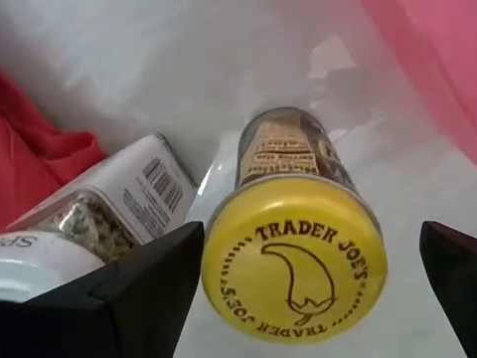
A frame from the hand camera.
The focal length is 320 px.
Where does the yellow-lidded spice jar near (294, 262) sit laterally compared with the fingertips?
left 0.3 inches
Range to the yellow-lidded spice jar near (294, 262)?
3.0 inches
